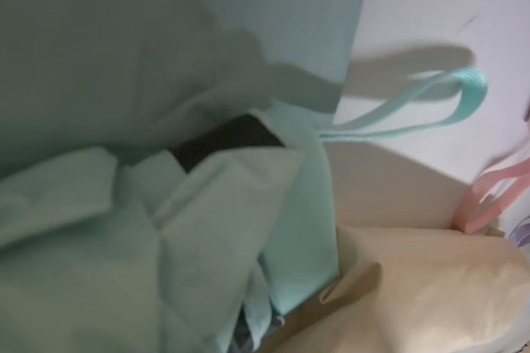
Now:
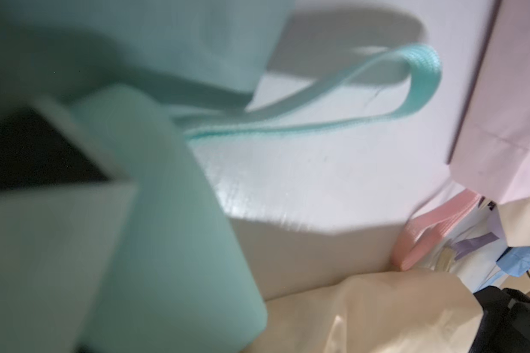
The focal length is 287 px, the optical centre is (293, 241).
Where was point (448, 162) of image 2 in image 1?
[526, 119]
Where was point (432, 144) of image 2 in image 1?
[514, 91]
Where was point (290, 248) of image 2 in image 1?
[375, 171]
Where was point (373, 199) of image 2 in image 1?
[452, 140]
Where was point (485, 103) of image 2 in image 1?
out of view
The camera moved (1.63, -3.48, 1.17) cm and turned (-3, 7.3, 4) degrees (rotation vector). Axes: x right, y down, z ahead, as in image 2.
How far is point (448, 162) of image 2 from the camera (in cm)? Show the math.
In image 1: (526, 119)
Lens distortion: small, but non-square pixels can throw off triangulation
Estimated depth ~ 13.4 cm
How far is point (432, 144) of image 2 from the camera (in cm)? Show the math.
In image 1: (514, 91)
Lens distortion: small, but non-square pixels can throw off triangulation
Estimated depth ~ 11.6 cm
